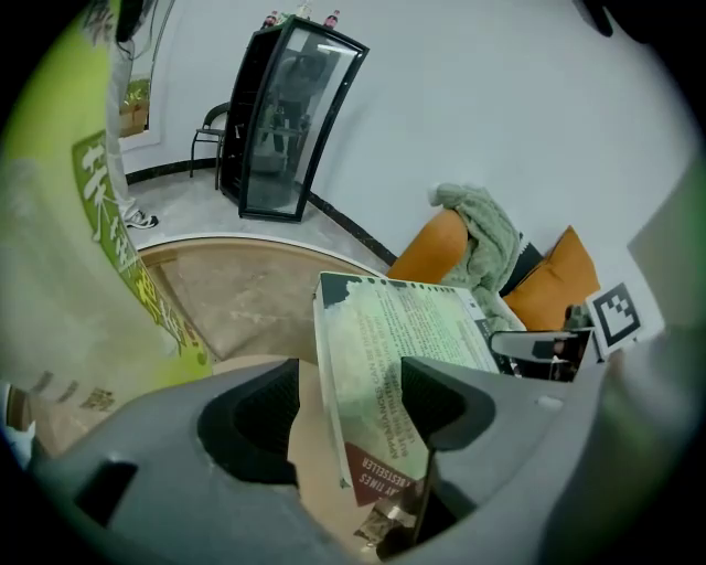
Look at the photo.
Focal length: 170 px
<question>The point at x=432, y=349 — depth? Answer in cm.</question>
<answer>Approximately 13.6 cm.</answer>
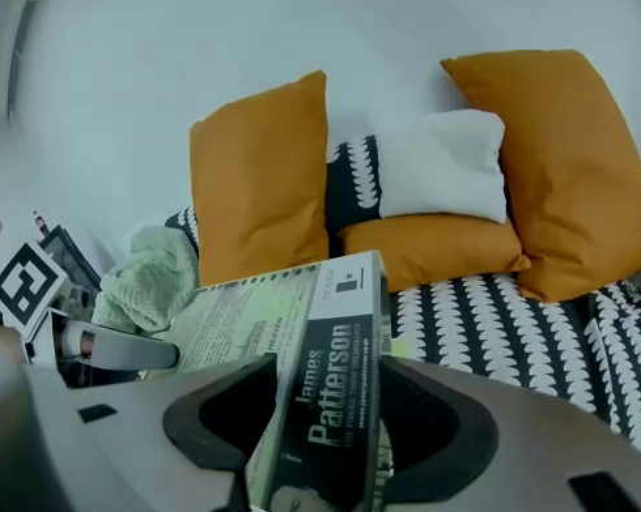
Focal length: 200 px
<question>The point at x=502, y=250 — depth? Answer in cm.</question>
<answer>Approximately 26.5 cm.</answer>
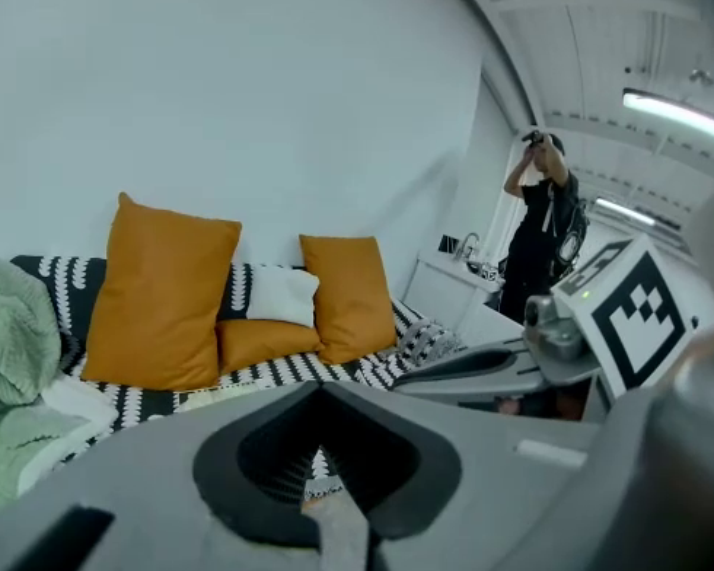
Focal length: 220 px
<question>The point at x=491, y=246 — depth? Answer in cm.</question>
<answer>Approximately 296.3 cm.</answer>
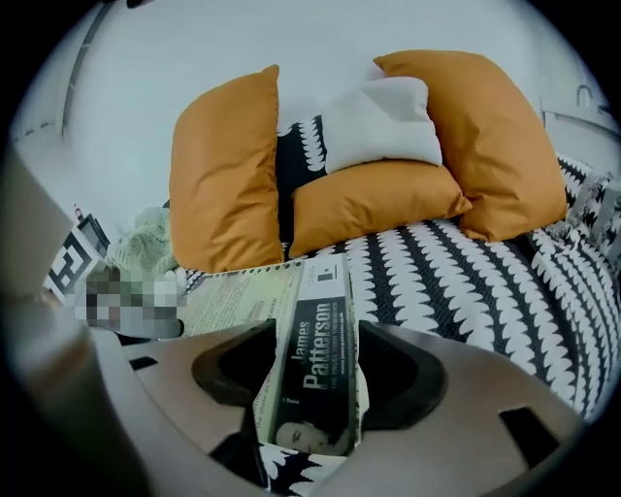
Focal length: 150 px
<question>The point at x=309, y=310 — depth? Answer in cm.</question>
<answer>Approximately 10.7 cm.</answer>
